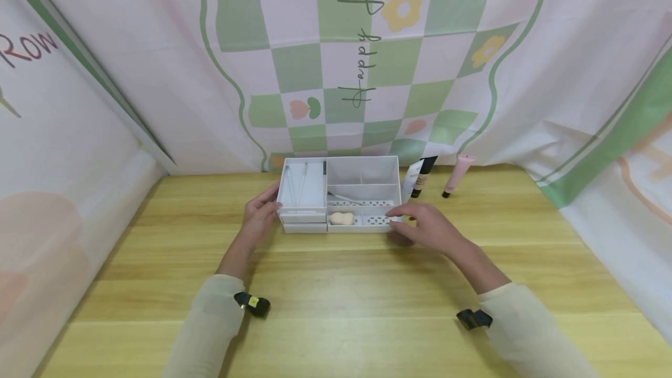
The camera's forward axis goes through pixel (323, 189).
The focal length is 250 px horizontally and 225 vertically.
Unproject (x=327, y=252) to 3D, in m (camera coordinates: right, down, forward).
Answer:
(0.009, 0.147, 0.526)

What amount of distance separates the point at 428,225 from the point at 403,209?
58 mm

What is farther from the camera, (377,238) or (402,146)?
(402,146)

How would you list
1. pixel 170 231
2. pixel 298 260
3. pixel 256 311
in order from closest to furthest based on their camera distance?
1. pixel 256 311
2. pixel 298 260
3. pixel 170 231

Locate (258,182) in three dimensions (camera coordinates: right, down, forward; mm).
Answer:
(-182, -20, 707)

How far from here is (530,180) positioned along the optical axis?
2.075ft

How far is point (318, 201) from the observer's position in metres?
0.51

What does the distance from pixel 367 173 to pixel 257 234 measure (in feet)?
1.00

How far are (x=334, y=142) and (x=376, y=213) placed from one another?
0.694ft

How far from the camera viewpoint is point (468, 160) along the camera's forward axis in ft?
1.67

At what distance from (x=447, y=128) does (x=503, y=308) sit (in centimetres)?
41.4

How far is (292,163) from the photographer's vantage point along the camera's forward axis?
1.924 feet

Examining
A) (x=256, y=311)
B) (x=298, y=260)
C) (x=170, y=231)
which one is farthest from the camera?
(x=170, y=231)

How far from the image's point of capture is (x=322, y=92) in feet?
1.64

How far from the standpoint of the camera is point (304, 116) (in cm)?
53.9

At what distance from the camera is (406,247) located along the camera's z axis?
1.703 feet

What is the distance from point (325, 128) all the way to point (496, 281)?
1.434ft

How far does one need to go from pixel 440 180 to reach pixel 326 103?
1.214 ft

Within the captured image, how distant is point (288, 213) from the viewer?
0.49 metres

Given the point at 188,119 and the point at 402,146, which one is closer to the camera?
the point at 188,119

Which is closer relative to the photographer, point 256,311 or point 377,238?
point 256,311

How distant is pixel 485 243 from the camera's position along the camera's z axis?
520mm

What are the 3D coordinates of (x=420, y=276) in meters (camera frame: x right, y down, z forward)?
(0.183, 0.184, 0.473)
